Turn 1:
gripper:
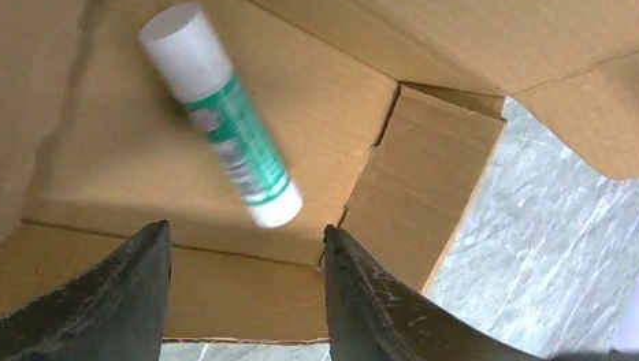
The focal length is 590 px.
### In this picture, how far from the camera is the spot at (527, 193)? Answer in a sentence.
The picture puts the spot at (527, 193) at a depth of 36.9 centimeters.

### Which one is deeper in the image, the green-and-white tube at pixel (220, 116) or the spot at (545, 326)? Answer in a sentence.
For the spot at (545, 326) versus the green-and-white tube at pixel (220, 116), the deeper object is the spot at (545, 326).

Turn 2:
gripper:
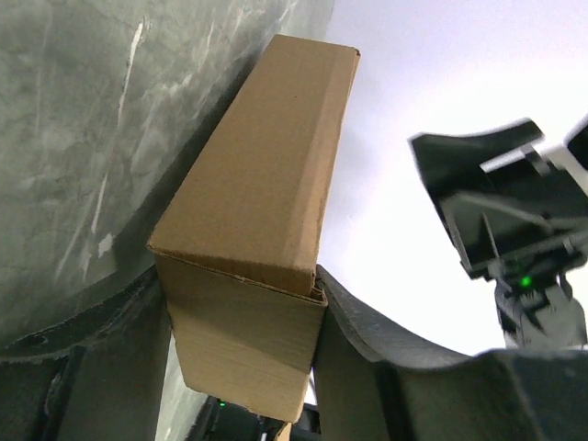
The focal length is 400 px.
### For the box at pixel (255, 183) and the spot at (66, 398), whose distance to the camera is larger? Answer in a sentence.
Comparing how far the box at pixel (255, 183) and the spot at (66, 398) are from the camera, the farther is the box at pixel (255, 183).

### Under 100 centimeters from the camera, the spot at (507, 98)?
Yes.

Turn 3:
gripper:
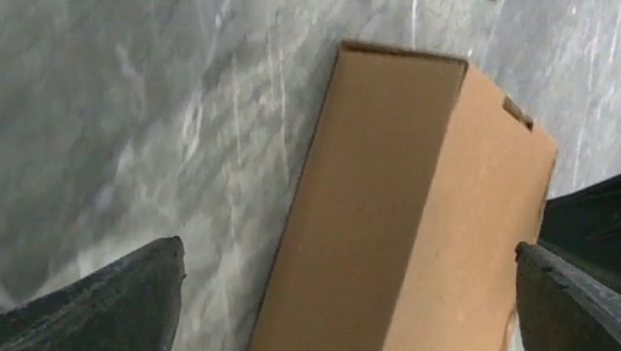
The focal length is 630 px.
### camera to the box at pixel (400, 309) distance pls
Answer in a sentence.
In this image, the depth of the box at pixel (400, 309) is roughly 18.3 centimeters.

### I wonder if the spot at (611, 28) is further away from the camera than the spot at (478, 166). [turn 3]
Yes.

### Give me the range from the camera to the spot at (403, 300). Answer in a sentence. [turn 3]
The camera is separated from the spot at (403, 300) by 18.3 centimeters.

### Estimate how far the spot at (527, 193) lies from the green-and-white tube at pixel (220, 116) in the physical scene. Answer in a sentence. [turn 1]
The real-world distance between the green-and-white tube at pixel (220, 116) and the spot at (527, 193) is approximately 24.8 centimeters.

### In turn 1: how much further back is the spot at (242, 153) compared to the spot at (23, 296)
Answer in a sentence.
The camera's distance to the spot at (242, 153) is greater than its distance to the spot at (23, 296) by 4.8 centimeters.

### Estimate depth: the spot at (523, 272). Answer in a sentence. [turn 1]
From the lens, the spot at (523, 272) is about 40.6 centimeters away.

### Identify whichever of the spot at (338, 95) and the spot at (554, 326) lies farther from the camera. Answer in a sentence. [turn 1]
Ranking the spot at (338, 95) and the spot at (554, 326) by depth, the farther comes out as the spot at (554, 326).

